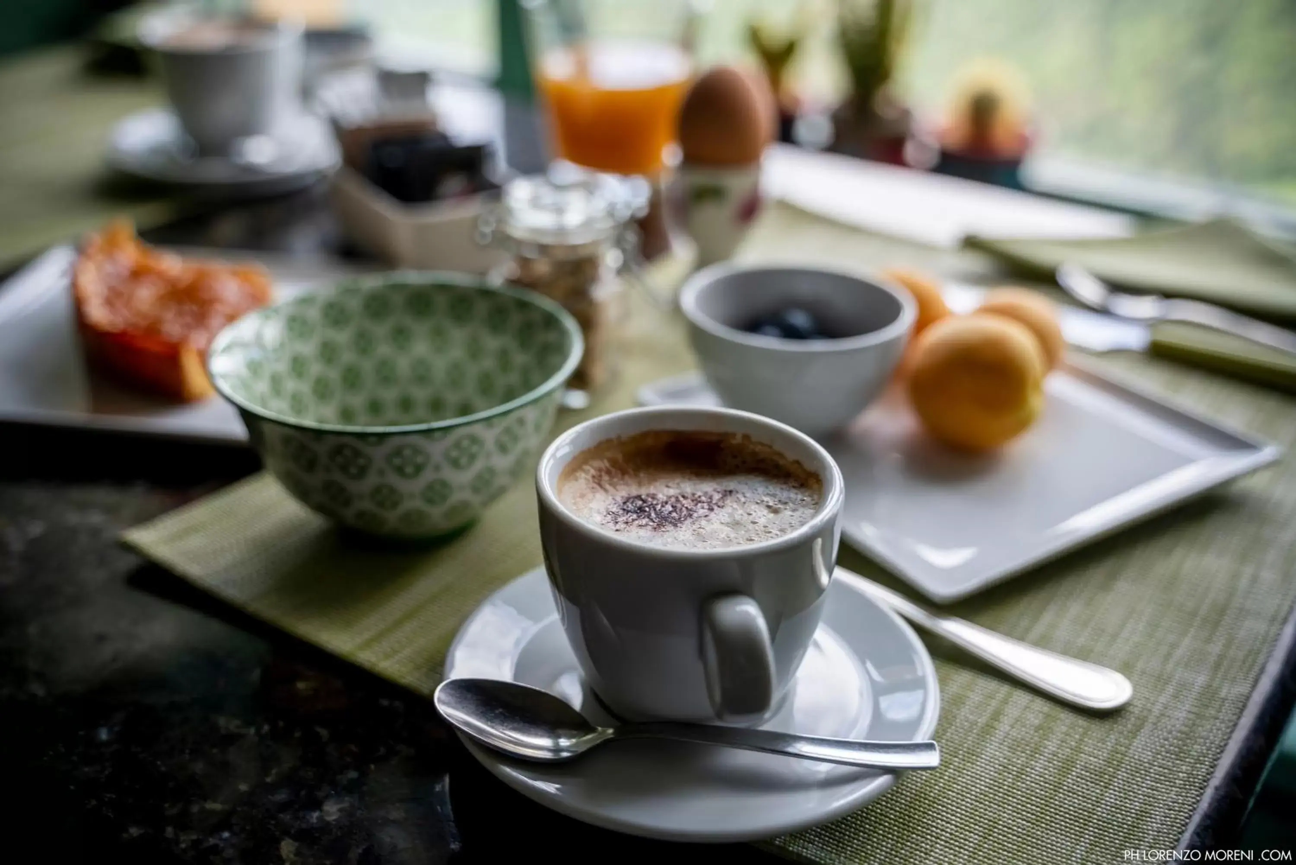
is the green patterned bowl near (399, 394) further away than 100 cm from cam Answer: no
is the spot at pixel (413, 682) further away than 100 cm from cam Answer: no
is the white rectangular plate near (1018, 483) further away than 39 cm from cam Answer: yes
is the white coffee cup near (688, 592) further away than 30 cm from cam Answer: yes
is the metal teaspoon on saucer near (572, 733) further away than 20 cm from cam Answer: yes
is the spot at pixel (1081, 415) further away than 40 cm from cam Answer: yes
